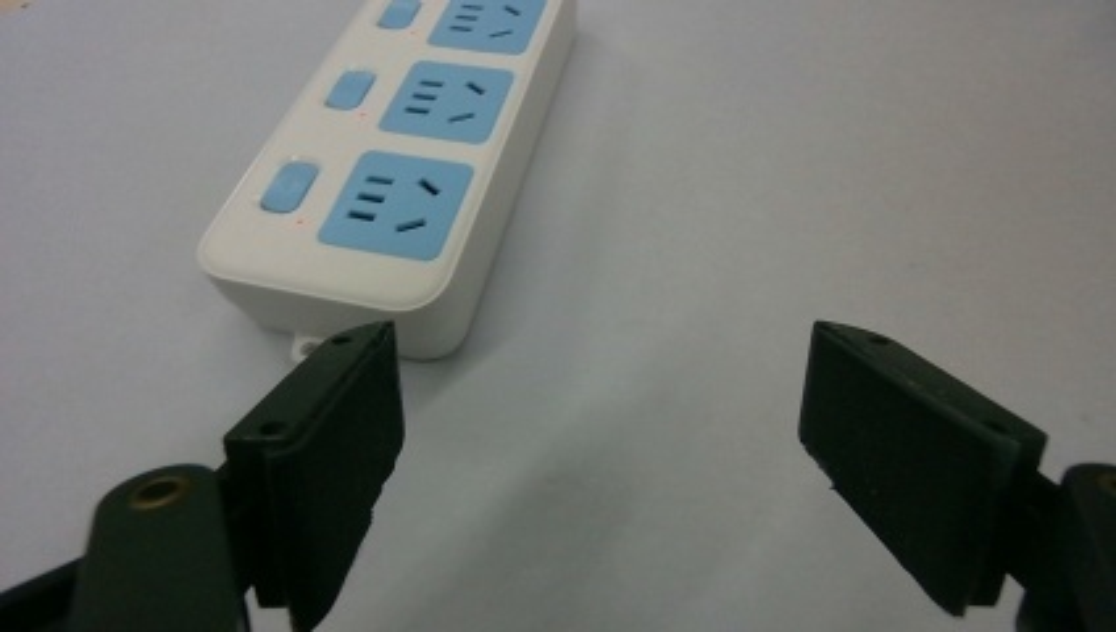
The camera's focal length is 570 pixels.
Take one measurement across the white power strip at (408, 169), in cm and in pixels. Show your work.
True span ≈ 7.3 cm
Endpoints: (283, 124), (511, 206)
Apparent span = √((511 - 283)² + (206 - 124)²) = 242 px
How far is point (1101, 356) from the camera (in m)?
0.154
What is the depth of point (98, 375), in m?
0.162
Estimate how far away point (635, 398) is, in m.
0.153
